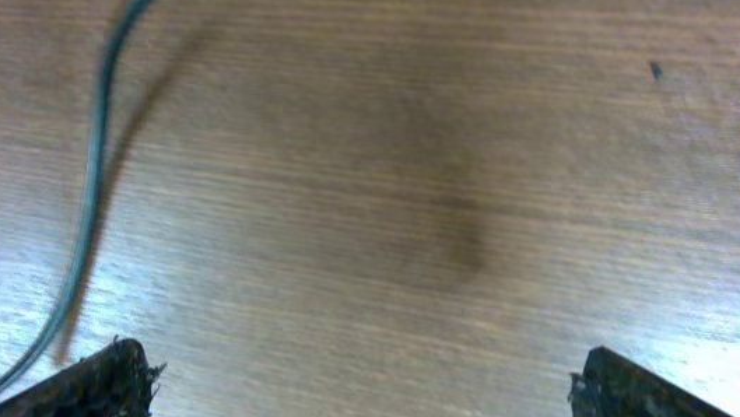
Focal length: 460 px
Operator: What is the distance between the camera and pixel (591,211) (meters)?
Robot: 0.126 meters from the camera.
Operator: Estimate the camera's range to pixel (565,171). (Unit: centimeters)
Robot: Roughly 12.6 centimeters from the viewpoint.
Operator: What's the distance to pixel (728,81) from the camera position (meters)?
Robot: Close to 0.115 meters.
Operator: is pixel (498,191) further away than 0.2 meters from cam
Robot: No.
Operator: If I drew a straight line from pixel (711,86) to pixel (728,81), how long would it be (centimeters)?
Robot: Somewhere around 0.4 centimeters.
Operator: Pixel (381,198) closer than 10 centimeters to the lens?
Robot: No.
